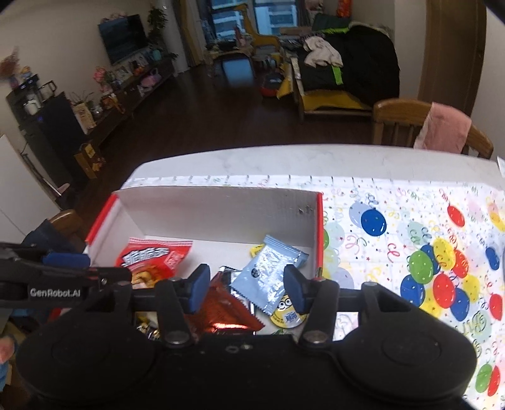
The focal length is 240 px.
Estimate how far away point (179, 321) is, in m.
0.064
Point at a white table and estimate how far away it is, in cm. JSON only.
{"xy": [284, 160], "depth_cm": 44.8}
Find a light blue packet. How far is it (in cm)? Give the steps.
Position in the image: (268, 274)
Opposite edges: (249, 301), (290, 245)
Size in pixels = √((290 − 249)² + (301 − 245)²) = 69 px
Physical size ≈ 8.4 cm
Depth = focal length × physical size / size in pixels = 240 × 8.4 / 69 = 29.2 cm
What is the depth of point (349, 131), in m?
1.676
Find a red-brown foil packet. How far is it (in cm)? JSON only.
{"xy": [227, 310], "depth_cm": 20.9}
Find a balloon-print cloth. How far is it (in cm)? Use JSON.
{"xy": [410, 252], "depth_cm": 28.0}
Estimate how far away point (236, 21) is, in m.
3.324
